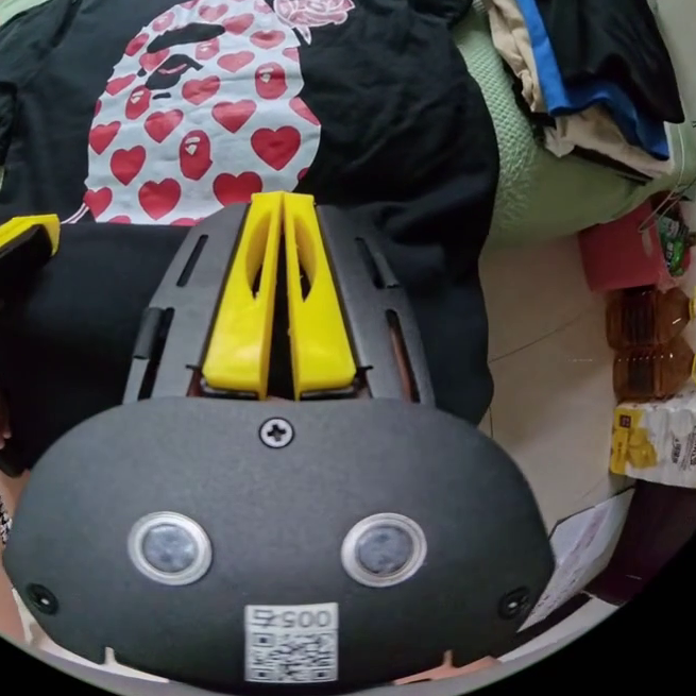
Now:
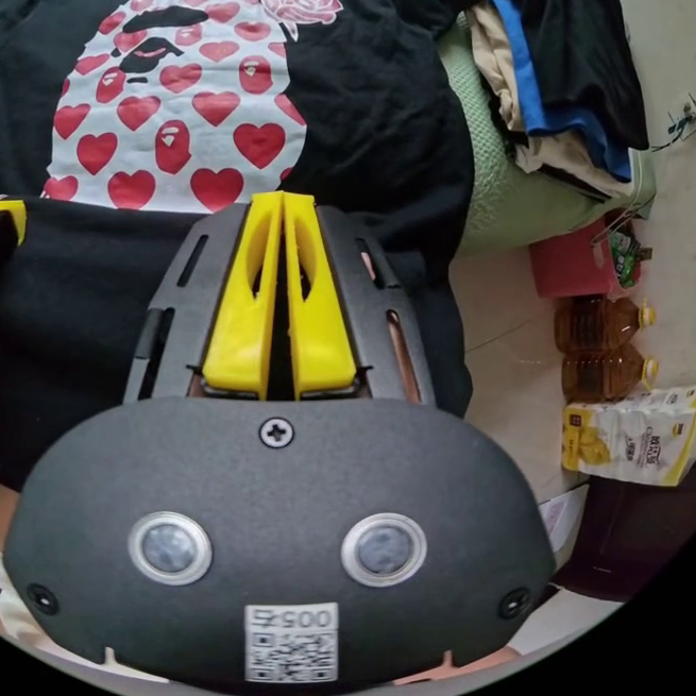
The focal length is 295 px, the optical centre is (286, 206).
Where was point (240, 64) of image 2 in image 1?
[256, 72]
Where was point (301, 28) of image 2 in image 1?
[313, 30]
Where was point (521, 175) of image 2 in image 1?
[552, 160]
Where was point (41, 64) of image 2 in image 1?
[75, 88]
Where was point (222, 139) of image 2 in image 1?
[241, 145]
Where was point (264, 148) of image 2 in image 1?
[280, 150]
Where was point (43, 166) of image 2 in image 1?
[81, 180]
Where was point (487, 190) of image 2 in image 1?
[516, 178]
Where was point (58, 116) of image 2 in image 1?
[93, 134]
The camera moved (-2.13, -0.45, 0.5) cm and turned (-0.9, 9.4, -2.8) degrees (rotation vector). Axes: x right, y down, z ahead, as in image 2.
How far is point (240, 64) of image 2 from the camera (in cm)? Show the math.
Same point in image 1: (256, 72)
Lens distortion: too large to triangulate
Estimated depth ≈ 22.6 cm
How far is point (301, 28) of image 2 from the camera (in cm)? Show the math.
Same point in image 1: (313, 30)
Lens distortion: too large to triangulate
Estimated depth ≈ 25.3 cm
